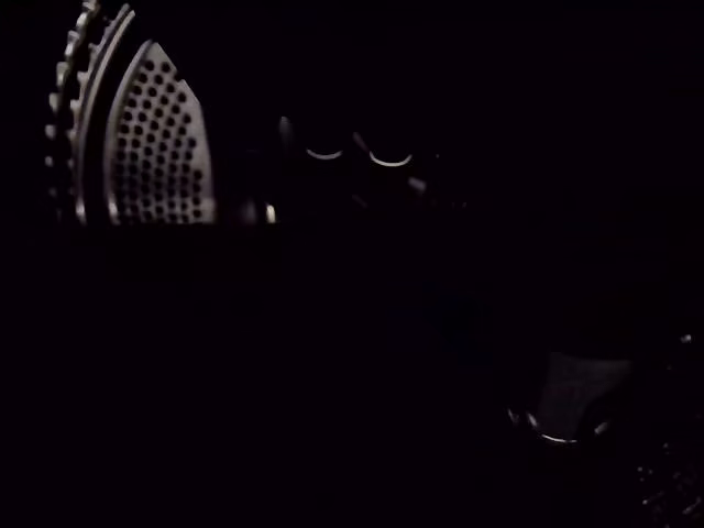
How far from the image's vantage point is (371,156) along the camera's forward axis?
3.39 inches

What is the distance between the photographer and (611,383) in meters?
0.156

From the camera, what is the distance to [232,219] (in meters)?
0.128

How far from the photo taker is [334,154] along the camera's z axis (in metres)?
0.087

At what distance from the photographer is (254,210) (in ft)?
0.401

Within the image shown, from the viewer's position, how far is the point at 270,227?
12.2 centimetres

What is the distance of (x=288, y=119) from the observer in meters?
0.078

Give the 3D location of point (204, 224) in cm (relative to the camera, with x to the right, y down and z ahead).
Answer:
(-5.2, -1.6, 11.1)

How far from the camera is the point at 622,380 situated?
154 mm

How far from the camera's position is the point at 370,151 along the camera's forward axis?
84 mm
